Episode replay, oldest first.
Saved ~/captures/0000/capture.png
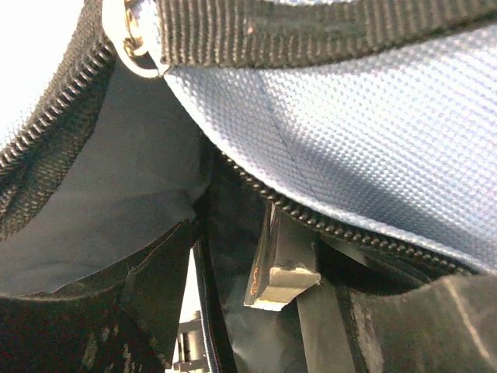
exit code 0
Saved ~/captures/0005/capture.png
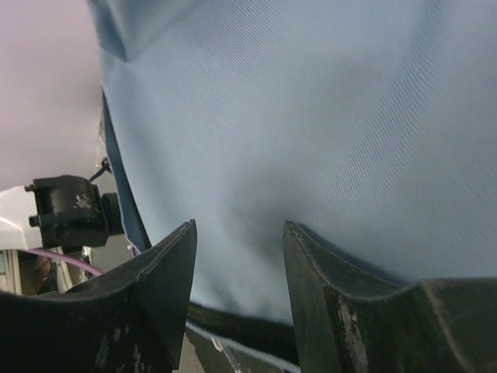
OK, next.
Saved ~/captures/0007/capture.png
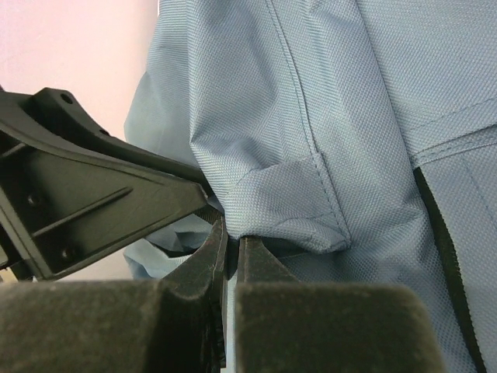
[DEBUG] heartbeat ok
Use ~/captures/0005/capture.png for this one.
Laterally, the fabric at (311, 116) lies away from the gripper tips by 3 centimeters right.
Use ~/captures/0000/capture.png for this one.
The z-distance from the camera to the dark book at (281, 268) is 9 centimeters.
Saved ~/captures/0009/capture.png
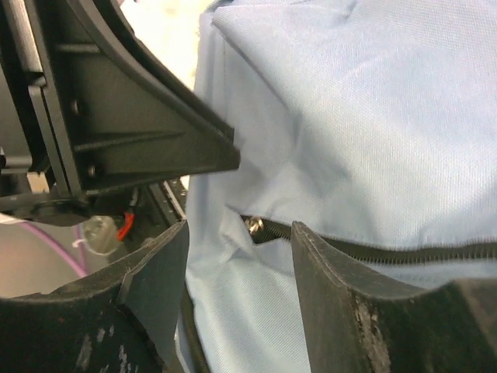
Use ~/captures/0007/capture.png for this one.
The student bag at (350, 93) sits 12 centimeters from the camera.
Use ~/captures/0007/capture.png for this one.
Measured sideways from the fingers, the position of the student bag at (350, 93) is 4 centimeters right.
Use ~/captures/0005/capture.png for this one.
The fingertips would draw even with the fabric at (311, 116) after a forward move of 2 centimeters.
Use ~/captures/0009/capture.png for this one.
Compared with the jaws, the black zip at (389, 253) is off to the right.
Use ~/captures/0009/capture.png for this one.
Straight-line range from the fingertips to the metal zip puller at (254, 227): 4 centimeters.
